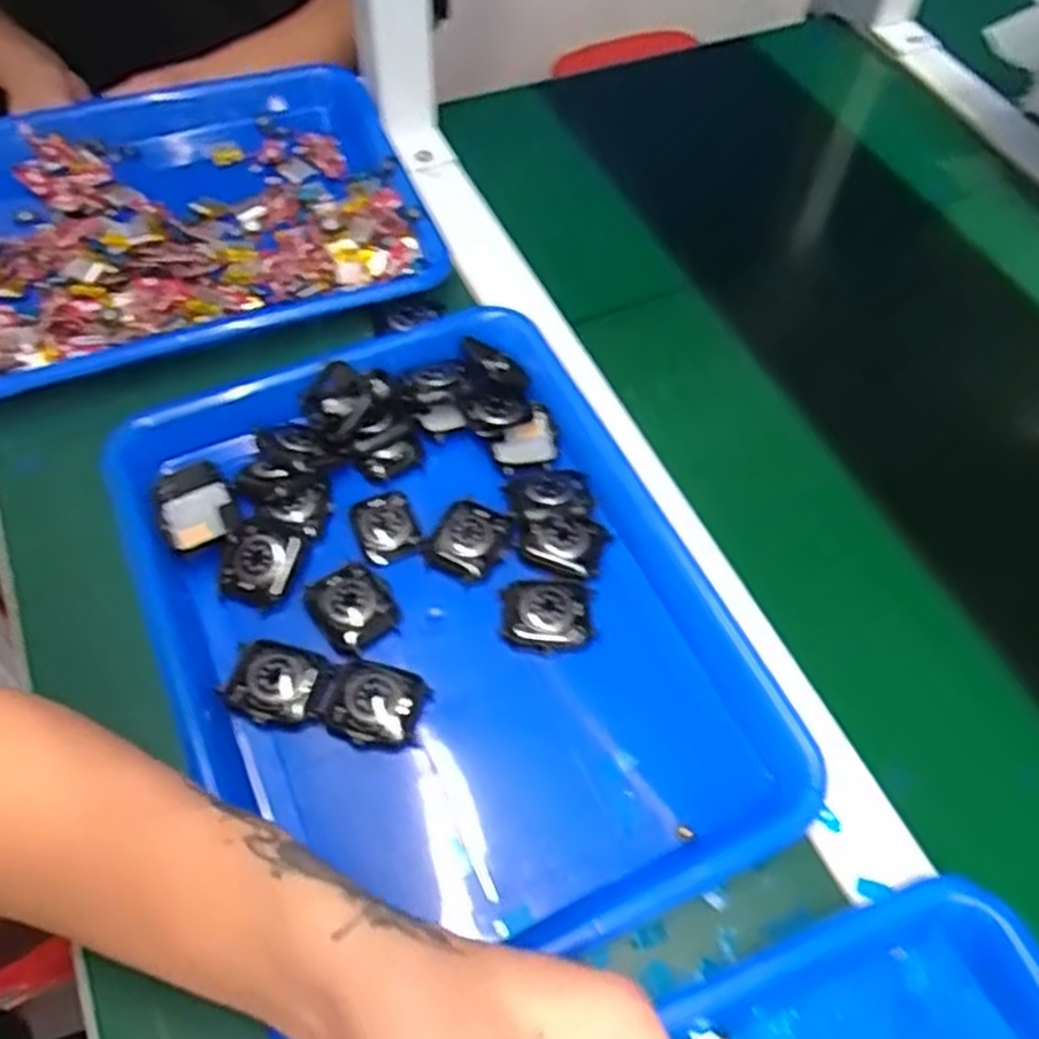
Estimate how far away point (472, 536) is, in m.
0.457
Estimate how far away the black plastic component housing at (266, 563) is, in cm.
44.8
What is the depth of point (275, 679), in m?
0.411
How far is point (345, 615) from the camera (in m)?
0.432
